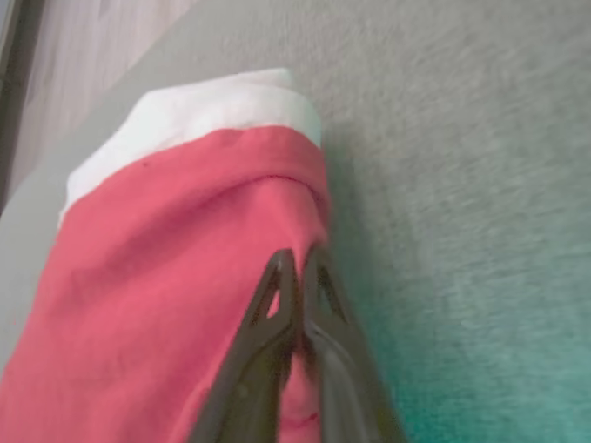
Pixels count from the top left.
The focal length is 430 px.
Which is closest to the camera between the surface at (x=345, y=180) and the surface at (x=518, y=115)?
The surface at (x=518, y=115)
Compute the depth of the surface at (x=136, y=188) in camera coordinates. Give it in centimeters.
14.6 centimeters
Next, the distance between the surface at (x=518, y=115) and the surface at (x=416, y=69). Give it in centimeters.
3.5 centimeters
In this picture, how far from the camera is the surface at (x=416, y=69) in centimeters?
12.7 centimeters
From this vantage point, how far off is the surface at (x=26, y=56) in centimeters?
238.4 centimeters
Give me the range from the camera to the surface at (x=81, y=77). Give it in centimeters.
162.3 centimeters
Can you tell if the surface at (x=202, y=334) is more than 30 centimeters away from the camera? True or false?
False
